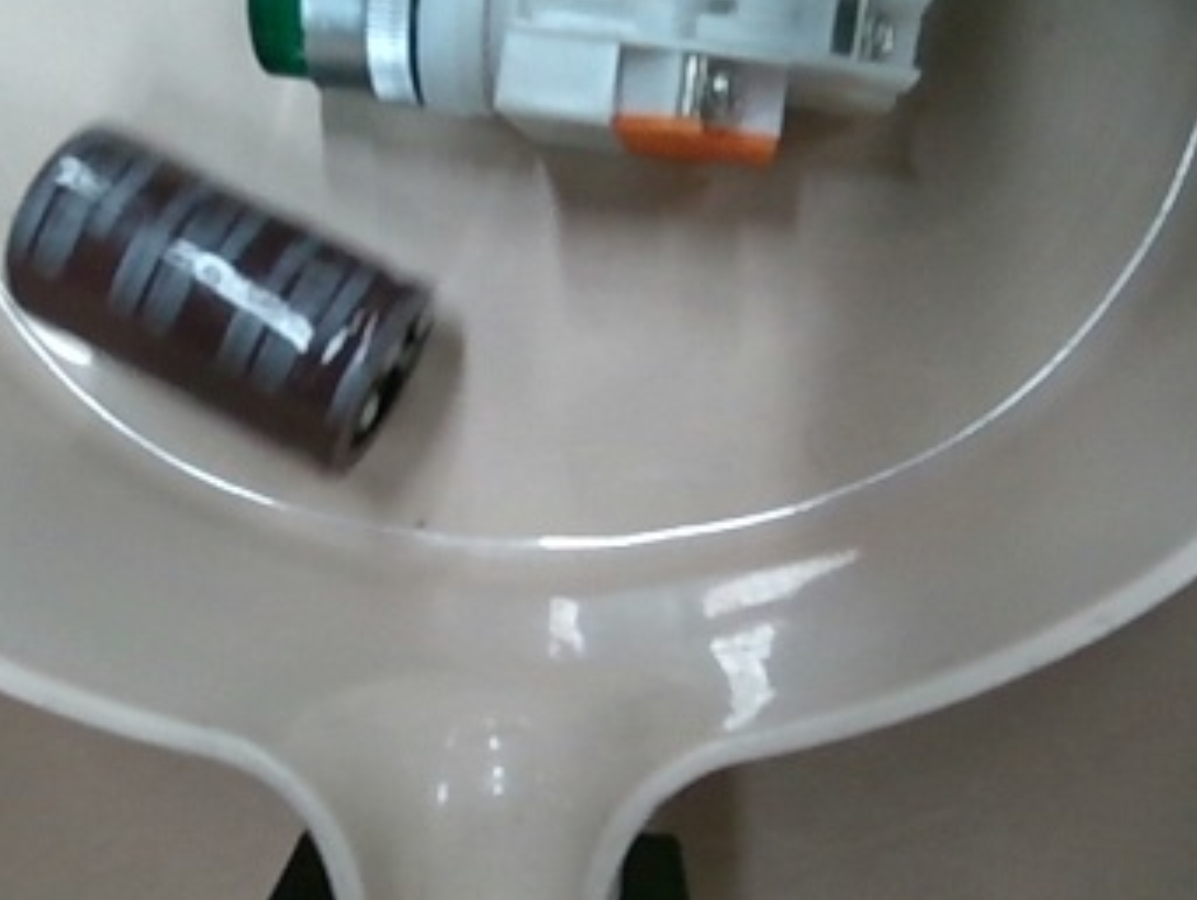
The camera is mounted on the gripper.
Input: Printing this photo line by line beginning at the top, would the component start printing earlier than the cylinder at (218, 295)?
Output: yes
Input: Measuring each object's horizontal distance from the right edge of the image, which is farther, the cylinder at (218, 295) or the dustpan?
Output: the cylinder
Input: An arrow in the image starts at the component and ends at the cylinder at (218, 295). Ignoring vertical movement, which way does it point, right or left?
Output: left
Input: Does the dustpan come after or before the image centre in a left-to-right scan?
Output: after
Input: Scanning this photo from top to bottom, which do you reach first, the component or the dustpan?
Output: the component
